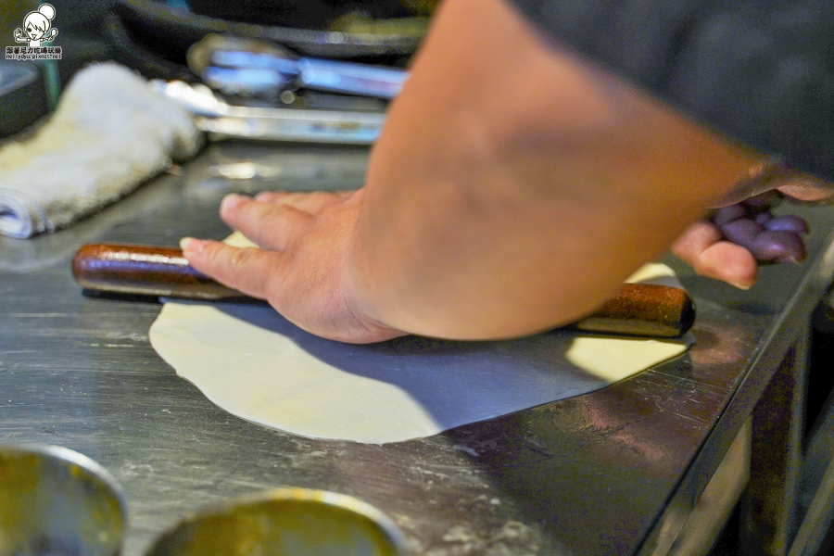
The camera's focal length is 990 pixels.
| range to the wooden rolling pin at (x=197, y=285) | 54.0 cm |
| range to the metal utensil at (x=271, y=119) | 85.1 cm |
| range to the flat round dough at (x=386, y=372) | 49.4 cm |
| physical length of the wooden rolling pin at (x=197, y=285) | 33.9 cm |
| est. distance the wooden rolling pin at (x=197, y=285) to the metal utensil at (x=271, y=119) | 34.1 cm |
